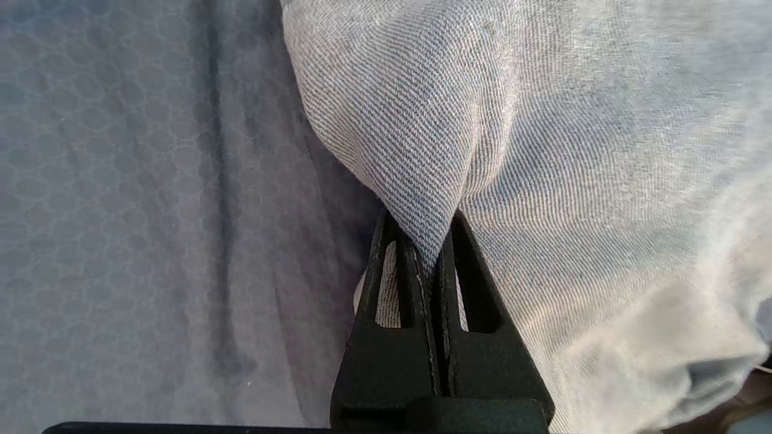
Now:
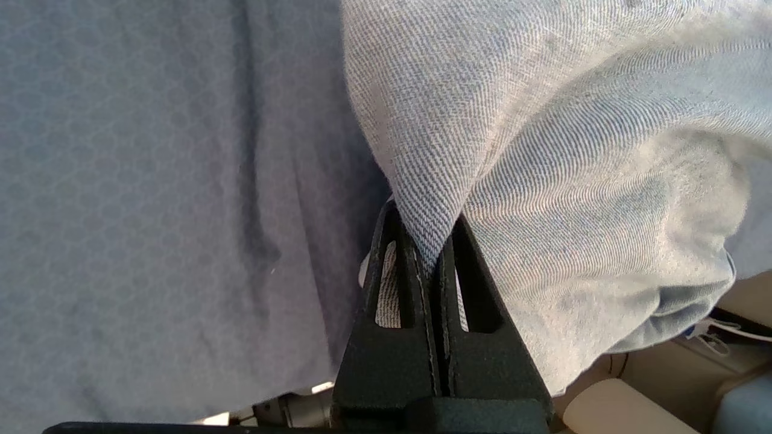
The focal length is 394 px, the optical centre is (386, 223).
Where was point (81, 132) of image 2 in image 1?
[18, 263]
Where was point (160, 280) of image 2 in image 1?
[115, 410]
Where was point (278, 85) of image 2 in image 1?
[257, 196]
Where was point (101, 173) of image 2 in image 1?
[44, 306]
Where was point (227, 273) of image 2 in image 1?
[193, 396]
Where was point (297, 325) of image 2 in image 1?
out of view
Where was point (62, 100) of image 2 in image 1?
out of view
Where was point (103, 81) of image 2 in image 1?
[45, 205]
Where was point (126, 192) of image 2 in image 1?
[75, 323]
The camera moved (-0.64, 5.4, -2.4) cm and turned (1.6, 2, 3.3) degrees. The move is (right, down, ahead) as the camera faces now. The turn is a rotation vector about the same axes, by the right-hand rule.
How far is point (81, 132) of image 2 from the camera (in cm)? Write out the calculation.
In image 1: (18, 263)
Lens distortion: small
Without the rotation = (18, 263) rotated by (-1.6, -2, -3.3) degrees = (-7, 298)
Disparity in y = 298 - 132 = 166 px
Pixels from centre = 298 - 223 = 75 px
Depth = (focal length * move down - pixels from centre * move ahead) / disparity = (394 * 5.4 - 75 * (-2.4)) / 166 = (2127.6 - (-180)) / 166 = 2307.6 / 166 = 13.9 cm
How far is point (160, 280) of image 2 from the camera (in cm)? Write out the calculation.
In image 1: (115, 410)
Lens distortion: small
Without the rotation = (115, 410) rotated by (-1.6, -2, -3.3) degrees = (102, 445)
Disparity in y = 445 - 280 = 165 px
Pixels from centre = 445 - 223 = 222 px
Depth = (focal length * move down - pixels from centre * move ahead) / disparity = (394 * 5.4 - 222 * (-2.4)) / 165 = (2127.6 - (-532.8)) / 165 = 2660.4 / 165 = 16.1 cm
